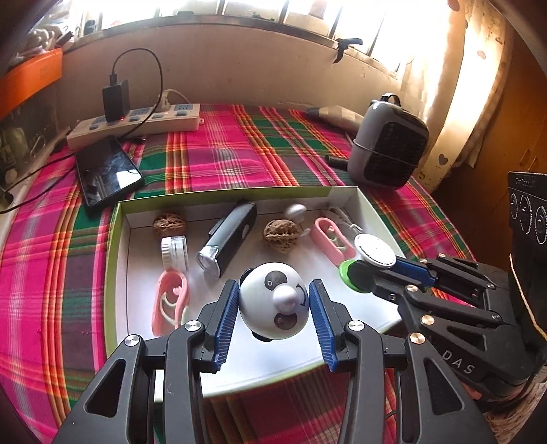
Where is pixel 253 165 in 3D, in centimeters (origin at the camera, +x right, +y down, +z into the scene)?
(-2.6, -8.6, 26.2)

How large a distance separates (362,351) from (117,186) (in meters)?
0.25

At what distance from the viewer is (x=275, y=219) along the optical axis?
21.0 centimetres

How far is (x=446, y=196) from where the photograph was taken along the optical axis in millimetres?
760

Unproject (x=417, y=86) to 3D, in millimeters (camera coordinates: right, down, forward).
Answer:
(372, -375, 345)

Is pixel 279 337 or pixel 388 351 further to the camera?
pixel 279 337

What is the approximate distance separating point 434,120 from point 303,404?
22.31 inches

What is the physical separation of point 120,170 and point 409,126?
14.84 inches

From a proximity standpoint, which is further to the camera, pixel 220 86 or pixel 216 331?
pixel 220 86

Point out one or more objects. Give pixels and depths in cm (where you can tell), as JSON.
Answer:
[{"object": "white panda-face ball", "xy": [273, 301], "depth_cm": 10.7}, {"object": "white tray", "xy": [118, 246], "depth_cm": 12.8}, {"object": "small clear jar", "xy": [175, 253]}, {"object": "phone", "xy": [107, 171], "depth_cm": 19.2}, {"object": "charger", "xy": [136, 125], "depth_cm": 25.2}, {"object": "black flashlight", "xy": [229, 237], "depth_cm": 15.3}]

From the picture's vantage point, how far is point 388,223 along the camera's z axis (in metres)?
0.26

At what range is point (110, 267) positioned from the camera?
0.360 feet

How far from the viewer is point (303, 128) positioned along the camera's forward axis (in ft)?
1.30

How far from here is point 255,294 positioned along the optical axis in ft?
0.36

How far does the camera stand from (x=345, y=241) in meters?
0.19

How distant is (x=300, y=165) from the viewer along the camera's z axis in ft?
0.97

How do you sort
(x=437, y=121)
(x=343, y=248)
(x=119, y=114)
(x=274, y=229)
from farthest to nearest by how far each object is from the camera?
(x=437, y=121), (x=119, y=114), (x=343, y=248), (x=274, y=229)

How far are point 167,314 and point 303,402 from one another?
0.11 meters
